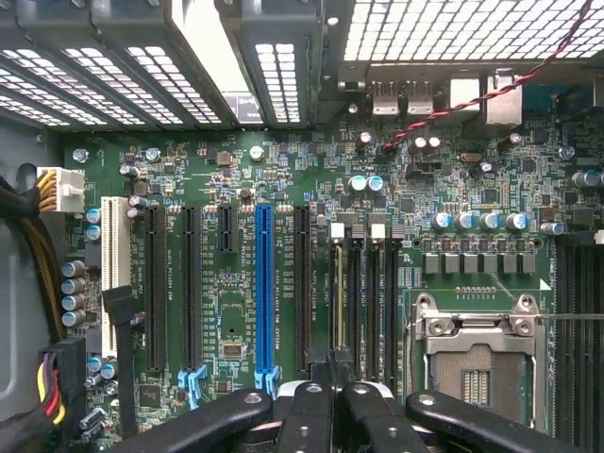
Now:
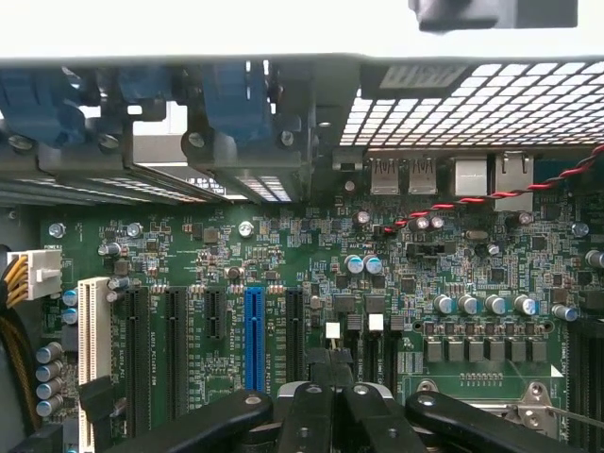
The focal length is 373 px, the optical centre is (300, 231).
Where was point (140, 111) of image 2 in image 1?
out of view
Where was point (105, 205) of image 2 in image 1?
[124, 131]
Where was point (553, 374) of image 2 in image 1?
[542, 287]
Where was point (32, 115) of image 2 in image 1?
out of view
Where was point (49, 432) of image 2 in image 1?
[73, 341]
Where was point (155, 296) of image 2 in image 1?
[171, 216]
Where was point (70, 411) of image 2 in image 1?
[92, 325]
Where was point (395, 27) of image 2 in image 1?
out of view
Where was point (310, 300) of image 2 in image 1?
[317, 218]
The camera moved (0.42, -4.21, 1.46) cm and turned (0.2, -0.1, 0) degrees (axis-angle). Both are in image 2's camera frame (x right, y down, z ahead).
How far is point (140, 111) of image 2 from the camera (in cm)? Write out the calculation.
Same point in image 1: out of view, so can't triangulate
Depth ~ 8.5 cm
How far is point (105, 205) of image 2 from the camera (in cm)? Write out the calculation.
Same point in image 1: (124, 131)
Lens distortion: small
Without the rotation = (124, 131) rotated by (-0.2, 0.1, 0) degrees = (125, 132)
Parallax in y = 132 - 205 = -73 px
Pixels from centre = 132 - 231 = -99 px
Depth = (focal length * move down - pixels from centre * move ahead) / parallax = (373 * (-4.21) - (-99) * 1.46) / (-73) = (-1570.33 - (-144.54)) / (-73) = -1425.79 / (-73) = 19.5 cm
